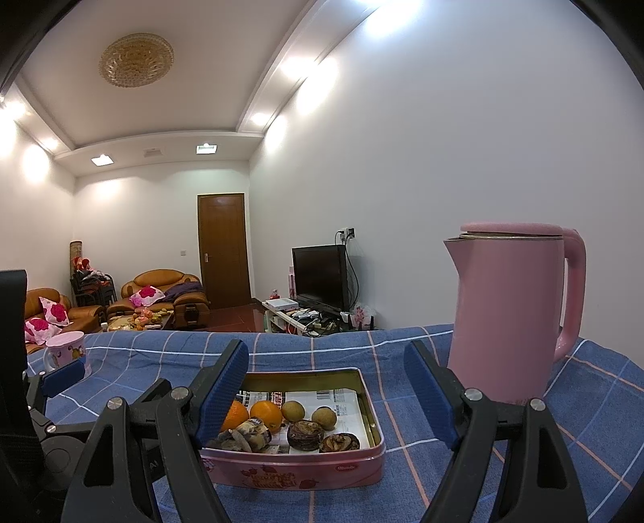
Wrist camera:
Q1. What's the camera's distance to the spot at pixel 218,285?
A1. 415.5 centimetres

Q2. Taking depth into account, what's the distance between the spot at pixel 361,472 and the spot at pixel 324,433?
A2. 8.6 centimetres

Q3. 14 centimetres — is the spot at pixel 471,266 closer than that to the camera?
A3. no

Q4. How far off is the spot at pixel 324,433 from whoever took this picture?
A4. 23.2 centimetres

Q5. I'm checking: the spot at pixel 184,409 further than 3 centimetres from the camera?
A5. yes

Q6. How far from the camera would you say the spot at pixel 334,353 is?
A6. 34.7 centimetres

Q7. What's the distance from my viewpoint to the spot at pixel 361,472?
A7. 15.2 centimetres

